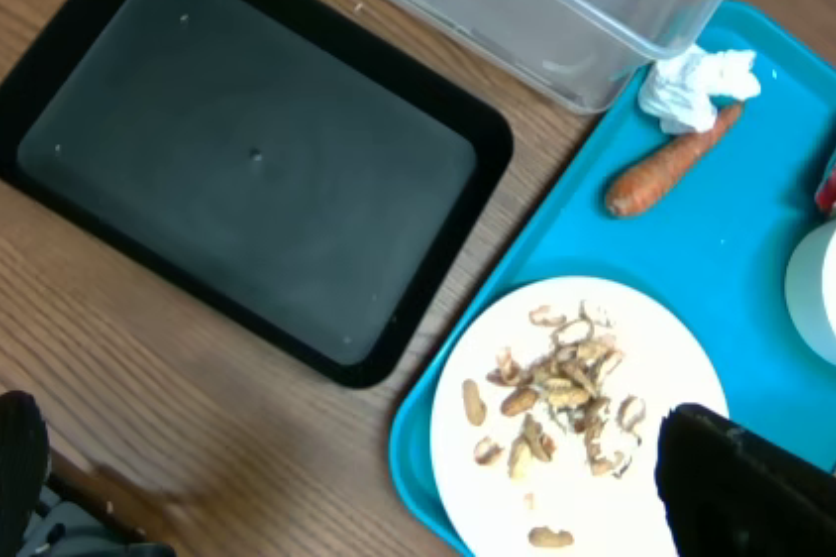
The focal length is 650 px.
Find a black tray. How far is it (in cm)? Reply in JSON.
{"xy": [205, 117], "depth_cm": 39.9}
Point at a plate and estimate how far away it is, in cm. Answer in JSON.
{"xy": [605, 508], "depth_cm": 38.3}
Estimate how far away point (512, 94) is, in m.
0.430
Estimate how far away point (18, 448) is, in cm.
8.8
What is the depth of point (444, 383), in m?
0.385
